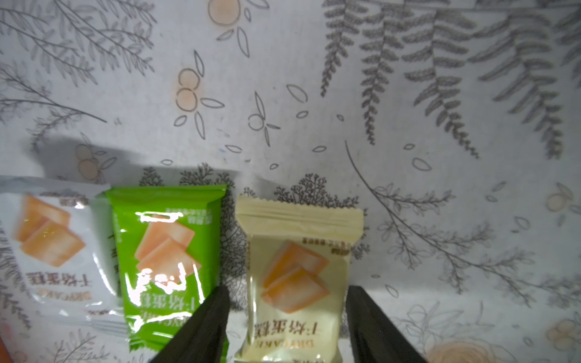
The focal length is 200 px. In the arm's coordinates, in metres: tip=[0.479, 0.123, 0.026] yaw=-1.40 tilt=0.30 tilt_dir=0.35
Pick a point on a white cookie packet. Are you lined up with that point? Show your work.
White cookie packet: at (55, 214)
Going straight down, the gripper lands at: (288, 297)
Error right in the image ≈ -0.098 m
Error up in the image ≈ 0.037 m
Image right, in the arm's axes = (cos(yaw), sin(yaw)) = (cos(-1.40), sin(-1.40)) = (0.170, -0.985)
Image up, in the arm's axes = (-sin(yaw), cos(yaw)) = (0.985, 0.170)
Move = error right × image right + error up × image up = -0.098 × (0.170, -0.985) + 0.037 × (0.985, 0.170) = (0.020, 0.103) m
Target = tip + move = (0.479, 0.123) + (0.020, 0.103) = (0.499, 0.226) m
Length of the move = √(0.020² + 0.103²) = 0.105 m
Lined up (within 0.02 m)? 0.105 ≥ 0.02, so no
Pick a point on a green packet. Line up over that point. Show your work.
Green packet: at (166, 220)
Going straight down, the gripper lands at: (288, 297)
Error right in the image ≈ -0.051 m
Error up in the image ≈ 0.036 m
Image right, in the arm's axes = (cos(yaw), sin(yaw)) = (cos(-1.40), sin(-1.40)) = (0.170, -0.985)
Image up, in the arm's axes = (-sin(yaw), cos(yaw)) = (0.985, 0.170)
Move = error right × image right + error up × image up = -0.051 × (0.170, -0.985) + 0.036 × (0.985, 0.170) = (0.027, 0.056) m
Target = tip + move = (0.479, 0.123) + (0.027, 0.056) = (0.506, 0.179) m
Length of the move = √(0.027² + 0.056²) = 0.062 m
Lined up already (within 0.02 m)? 0.062 ≥ 0.02, so no
